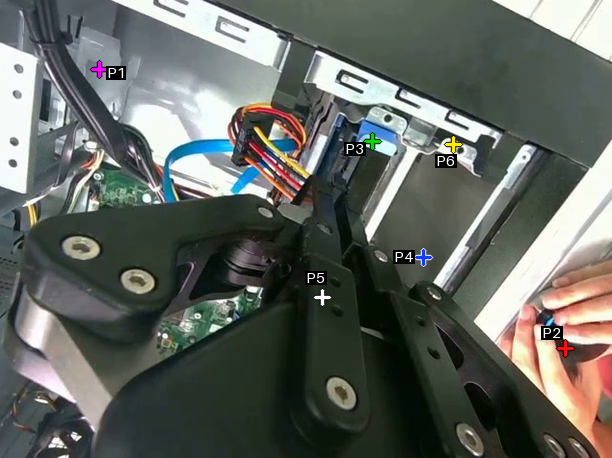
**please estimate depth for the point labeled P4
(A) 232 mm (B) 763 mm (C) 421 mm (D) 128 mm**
A

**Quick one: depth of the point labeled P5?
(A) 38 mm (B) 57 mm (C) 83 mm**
C

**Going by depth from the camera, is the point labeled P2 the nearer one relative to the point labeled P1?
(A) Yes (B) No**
B

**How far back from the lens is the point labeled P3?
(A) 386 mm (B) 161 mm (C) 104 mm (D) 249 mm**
B

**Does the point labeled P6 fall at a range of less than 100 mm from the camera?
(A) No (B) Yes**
A

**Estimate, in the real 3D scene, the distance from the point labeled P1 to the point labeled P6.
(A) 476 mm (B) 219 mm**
B

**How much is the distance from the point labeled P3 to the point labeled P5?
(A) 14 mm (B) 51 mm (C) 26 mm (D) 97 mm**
D

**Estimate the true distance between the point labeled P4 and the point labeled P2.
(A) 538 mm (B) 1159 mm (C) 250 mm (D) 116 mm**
C

